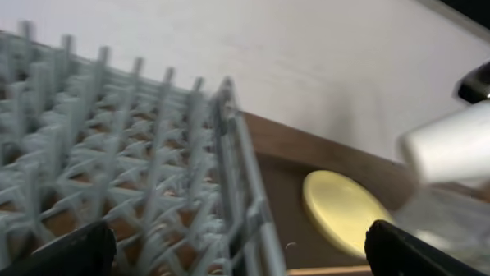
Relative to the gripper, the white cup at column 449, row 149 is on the right.
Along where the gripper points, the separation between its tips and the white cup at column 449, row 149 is 0.168 m.
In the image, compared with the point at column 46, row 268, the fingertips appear higher.
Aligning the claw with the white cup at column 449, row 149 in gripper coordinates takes 0.217 m right and 0.054 m down.
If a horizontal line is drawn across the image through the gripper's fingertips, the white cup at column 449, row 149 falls above it.
